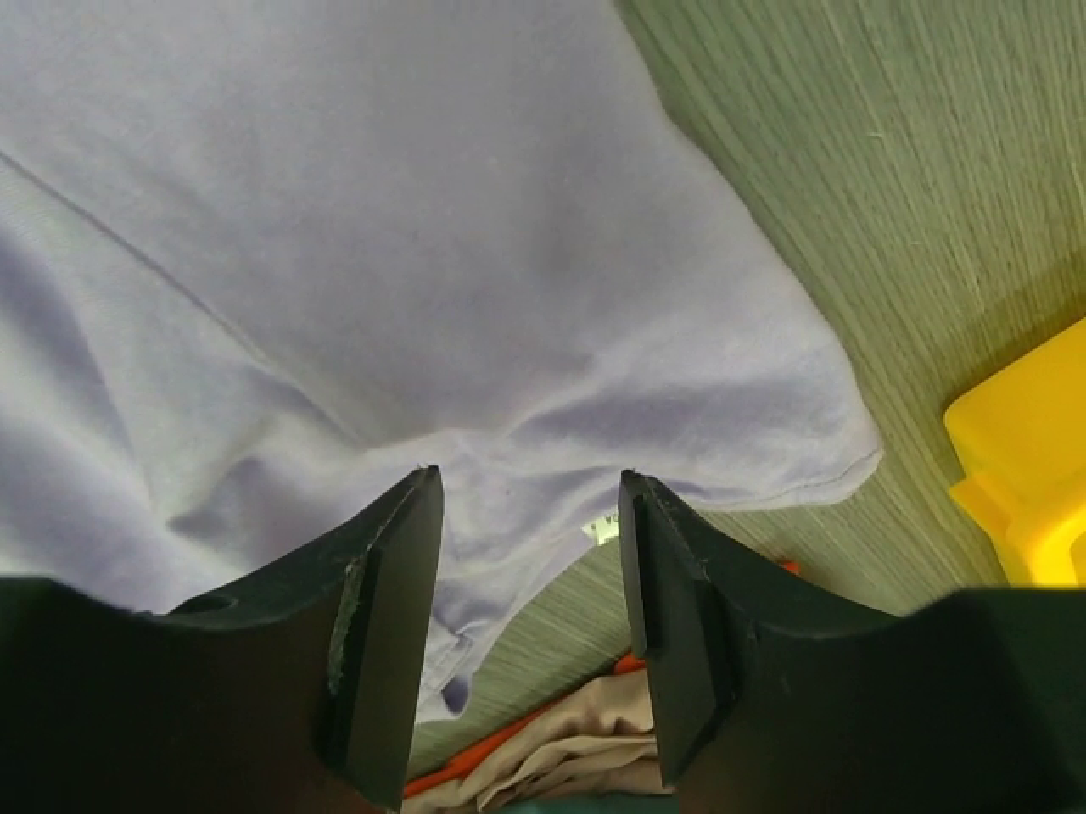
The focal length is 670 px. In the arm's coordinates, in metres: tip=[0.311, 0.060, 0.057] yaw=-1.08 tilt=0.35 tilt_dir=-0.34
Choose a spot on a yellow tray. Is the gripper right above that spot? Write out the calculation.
Yellow tray: at (1015, 428)
Going straight down, the gripper lands at: (496, 383)
Gap right in the picture ≈ 0.164 m
Gap up in the picture ≈ -0.028 m
Picture right, in the arm's axes = (cos(yaw), sin(yaw)) = (cos(-1.08), sin(-1.08)) = (0.471, -0.882)
Picture up, in the arm's axes = (-sin(yaw), cos(yaw)) = (0.882, 0.471)
Move = gap right × picture right + gap up × picture up = 0.164 × (0.471, -0.882) + (-0.028) × (0.882, 0.471) = (0.053, -0.158) m
Target = tip + move = (0.311, 0.060) + (0.053, -0.158) = (0.364, -0.098) m
Length of the move = √(0.053² + (-0.158)²) = 0.167 m
Lined up (within 0.02 m)? 0.167 ≥ 0.02, so no
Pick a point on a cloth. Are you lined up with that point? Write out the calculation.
Cloth: at (330, 245)
Going straight down, the gripper lands at: (496, 383)
Gap right in the picture ≈ -0.035 m
Gap up in the picture ≈ 0.044 m
Picture right, in the arm's axes = (cos(yaw), sin(yaw)) = (cos(-1.08), sin(-1.08)) = (0.471, -0.882)
Picture up, in the arm's axes = (-sin(yaw), cos(yaw)) = (0.882, 0.471)
Move = gap right × picture right + gap up × picture up = -0.035 × (0.471, -0.882) + 0.044 × (0.882, 0.471) = (0.022, 0.052) m
Target = tip + move = (0.311, 0.060) + (0.022, 0.052) = (0.333, 0.112) m
Length of the move = √(0.022² + 0.052²) = 0.056 m
Lined up (within 0.02 m)? 0.056 ≥ 0.02, so no
